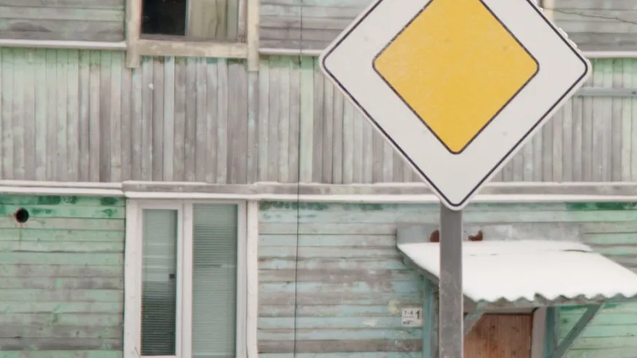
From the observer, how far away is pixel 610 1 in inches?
1407

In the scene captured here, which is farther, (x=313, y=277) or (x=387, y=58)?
(x=313, y=277)

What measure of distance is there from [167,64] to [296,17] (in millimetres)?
1448

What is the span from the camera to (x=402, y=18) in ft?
27.8

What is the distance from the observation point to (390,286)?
34.8 m

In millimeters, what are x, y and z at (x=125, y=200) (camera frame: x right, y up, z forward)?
(-1877, -205, 33689)

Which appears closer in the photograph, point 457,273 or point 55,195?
point 457,273

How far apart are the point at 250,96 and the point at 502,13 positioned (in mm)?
25742

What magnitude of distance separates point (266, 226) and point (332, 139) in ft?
3.73

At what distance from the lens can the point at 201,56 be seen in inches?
1337

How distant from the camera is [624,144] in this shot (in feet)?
118

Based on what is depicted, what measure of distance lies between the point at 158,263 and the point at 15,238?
169 cm

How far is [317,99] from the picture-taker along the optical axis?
3466cm

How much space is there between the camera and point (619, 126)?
35.8 meters

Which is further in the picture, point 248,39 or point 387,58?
point 248,39

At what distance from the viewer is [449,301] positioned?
28.1ft

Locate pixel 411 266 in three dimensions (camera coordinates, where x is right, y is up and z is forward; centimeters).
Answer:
(94, -88, 3478)

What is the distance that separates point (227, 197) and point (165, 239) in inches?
30.3

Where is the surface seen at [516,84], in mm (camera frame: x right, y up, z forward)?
(484, 231, 8473)

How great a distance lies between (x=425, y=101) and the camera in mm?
8432

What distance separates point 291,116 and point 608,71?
11.6 ft
